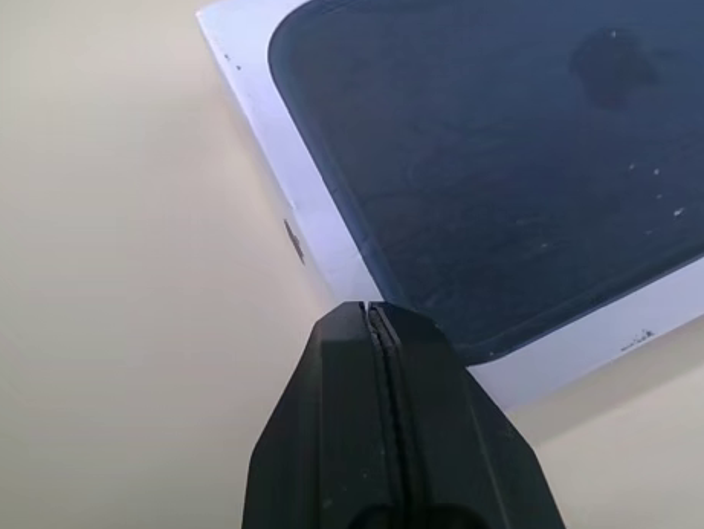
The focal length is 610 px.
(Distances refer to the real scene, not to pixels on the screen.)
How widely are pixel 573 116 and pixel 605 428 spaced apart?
0.194ft

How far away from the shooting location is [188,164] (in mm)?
132

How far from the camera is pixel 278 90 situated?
0.108 meters

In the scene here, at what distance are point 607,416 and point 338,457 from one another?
0.076m

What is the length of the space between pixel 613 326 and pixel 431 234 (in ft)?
0.106

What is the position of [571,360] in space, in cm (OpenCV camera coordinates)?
(3.5, 1.5, 9.7)

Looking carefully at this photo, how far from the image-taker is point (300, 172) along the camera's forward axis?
104 millimetres

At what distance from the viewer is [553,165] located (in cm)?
10.5

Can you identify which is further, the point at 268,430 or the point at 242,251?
the point at 242,251

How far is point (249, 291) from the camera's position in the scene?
0.124m

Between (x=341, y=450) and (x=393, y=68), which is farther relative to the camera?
(x=393, y=68)

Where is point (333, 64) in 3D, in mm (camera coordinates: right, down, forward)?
(-3, -36, 109)

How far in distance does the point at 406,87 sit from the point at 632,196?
0.042m

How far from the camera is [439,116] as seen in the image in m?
0.106

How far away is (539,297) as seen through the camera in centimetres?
9.9

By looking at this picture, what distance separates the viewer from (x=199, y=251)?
128mm

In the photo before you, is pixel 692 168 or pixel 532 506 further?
pixel 692 168

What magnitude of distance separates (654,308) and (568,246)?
0.017 m

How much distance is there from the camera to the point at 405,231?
10.1 cm

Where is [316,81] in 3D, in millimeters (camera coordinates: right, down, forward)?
(-6, -32, 108)

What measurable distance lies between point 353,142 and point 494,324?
1.52 inches
